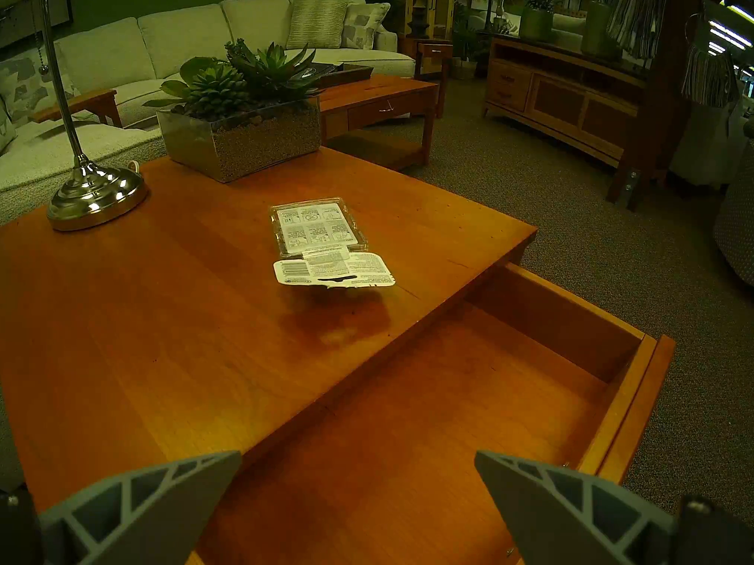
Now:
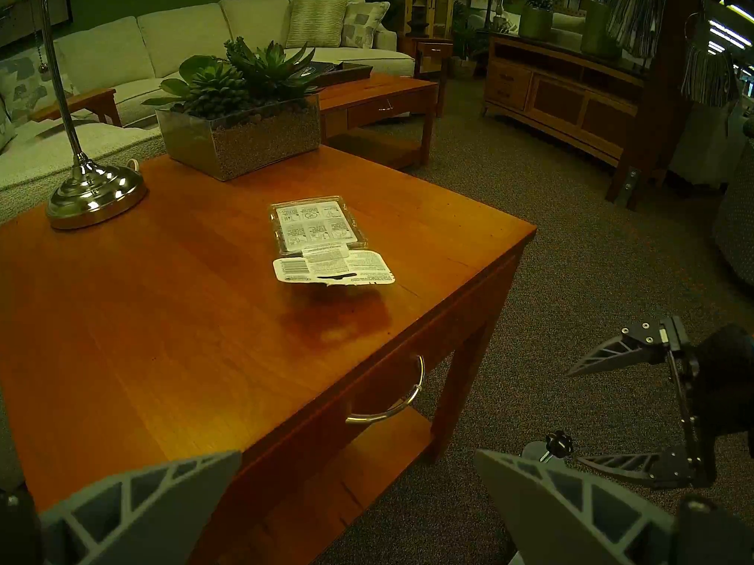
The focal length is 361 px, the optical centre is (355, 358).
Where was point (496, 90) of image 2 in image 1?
[496, 91]
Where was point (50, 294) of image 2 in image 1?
[50, 295]
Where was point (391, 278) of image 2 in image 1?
[391, 280]
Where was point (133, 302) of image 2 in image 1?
[133, 304]
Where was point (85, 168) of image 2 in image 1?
[86, 170]
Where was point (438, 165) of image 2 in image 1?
[439, 167]
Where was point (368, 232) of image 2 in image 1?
[368, 233]
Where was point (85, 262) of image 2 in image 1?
[85, 264]
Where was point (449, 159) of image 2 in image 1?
[450, 160]
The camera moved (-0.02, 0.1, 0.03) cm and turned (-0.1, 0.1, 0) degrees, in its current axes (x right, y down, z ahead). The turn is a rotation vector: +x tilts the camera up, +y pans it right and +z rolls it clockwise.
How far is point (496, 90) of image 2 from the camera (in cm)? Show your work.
In image 1: (496, 91)
Lens distortion: too large to triangulate
Depth by eye ≈ 265.5 cm
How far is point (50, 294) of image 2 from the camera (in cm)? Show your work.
In image 1: (50, 295)
Lens distortion: too large to triangulate
Depth by eye ≈ 34.7 cm
